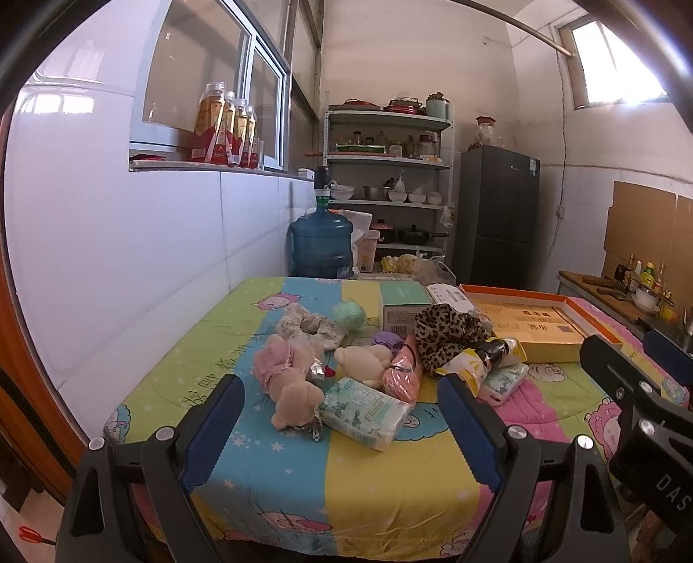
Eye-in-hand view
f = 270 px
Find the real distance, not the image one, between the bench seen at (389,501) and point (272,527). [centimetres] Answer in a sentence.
They're about 11.1 cm apart.
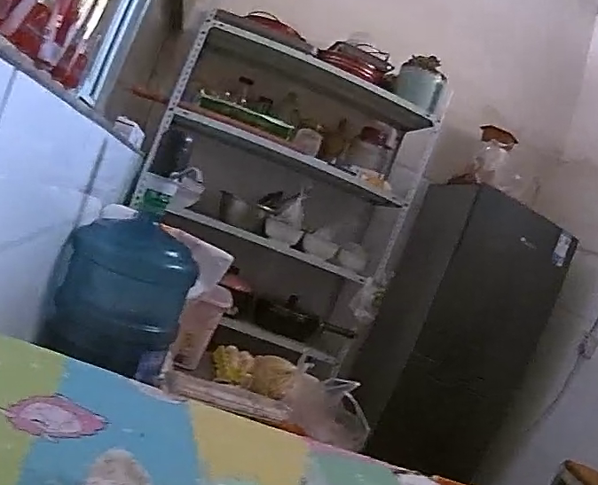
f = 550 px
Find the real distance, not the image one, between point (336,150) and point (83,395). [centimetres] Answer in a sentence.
They're about 210.2 cm apart.
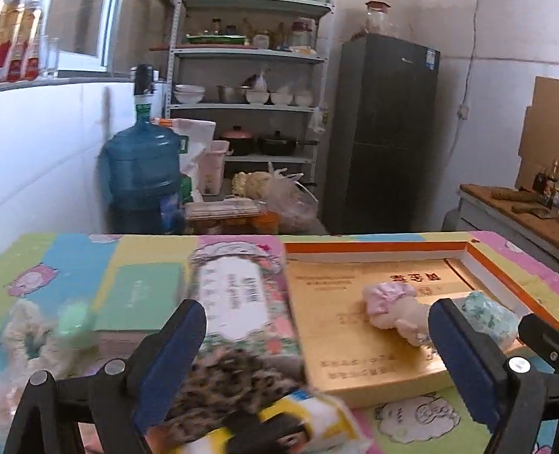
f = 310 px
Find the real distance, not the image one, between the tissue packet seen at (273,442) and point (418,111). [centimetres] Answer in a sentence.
They're about 205.5 cm apart.
